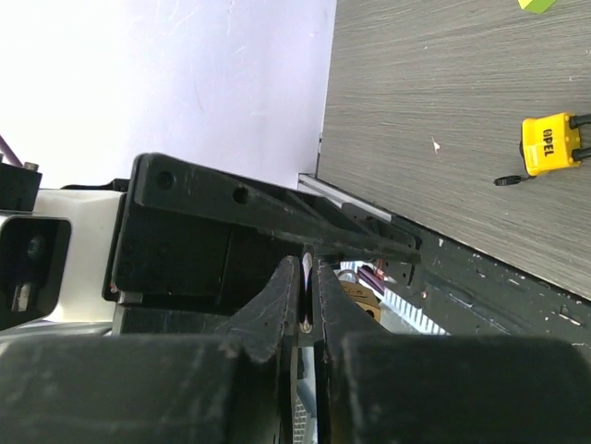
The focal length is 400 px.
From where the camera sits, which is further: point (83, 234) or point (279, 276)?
point (83, 234)

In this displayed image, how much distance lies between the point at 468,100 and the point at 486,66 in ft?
0.125

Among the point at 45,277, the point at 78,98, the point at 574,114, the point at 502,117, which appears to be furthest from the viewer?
the point at 78,98

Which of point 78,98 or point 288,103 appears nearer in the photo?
point 78,98

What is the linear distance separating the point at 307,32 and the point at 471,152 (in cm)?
48.2

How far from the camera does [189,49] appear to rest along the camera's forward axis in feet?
2.315

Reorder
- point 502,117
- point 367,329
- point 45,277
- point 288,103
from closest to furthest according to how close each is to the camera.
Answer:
point 367,329, point 45,277, point 502,117, point 288,103

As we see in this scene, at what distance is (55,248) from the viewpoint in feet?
0.553

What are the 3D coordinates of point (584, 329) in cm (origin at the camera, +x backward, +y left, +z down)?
(-31.6, -24.0, 9.0)

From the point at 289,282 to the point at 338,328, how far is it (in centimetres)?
3.6

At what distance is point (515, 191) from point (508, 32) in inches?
6.15

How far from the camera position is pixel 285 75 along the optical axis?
779mm

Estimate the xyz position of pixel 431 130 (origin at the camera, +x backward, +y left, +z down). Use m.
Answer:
(-0.484, -0.168, -0.112)

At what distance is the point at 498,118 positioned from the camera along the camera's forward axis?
1.291ft

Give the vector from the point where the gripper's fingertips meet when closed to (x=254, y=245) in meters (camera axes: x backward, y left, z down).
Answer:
(-0.044, 0.024, -0.006)

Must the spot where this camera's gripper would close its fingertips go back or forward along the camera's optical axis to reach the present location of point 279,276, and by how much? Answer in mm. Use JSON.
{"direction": "back", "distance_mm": 24}

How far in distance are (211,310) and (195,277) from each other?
1.7cm

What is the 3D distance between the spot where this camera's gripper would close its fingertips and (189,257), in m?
0.062

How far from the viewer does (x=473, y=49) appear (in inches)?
16.57

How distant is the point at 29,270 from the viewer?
0.155m

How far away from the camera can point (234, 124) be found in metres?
0.769

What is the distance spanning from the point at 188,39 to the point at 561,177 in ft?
2.040

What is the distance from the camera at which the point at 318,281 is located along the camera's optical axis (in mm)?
121

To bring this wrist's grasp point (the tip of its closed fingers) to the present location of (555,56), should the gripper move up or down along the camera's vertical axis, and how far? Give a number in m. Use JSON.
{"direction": "up", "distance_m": 0.162}

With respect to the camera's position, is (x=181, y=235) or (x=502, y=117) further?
(x=502, y=117)

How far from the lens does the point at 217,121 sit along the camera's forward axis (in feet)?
2.480

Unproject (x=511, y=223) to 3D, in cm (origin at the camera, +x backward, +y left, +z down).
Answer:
(-38.1, -21.3, 0.1)
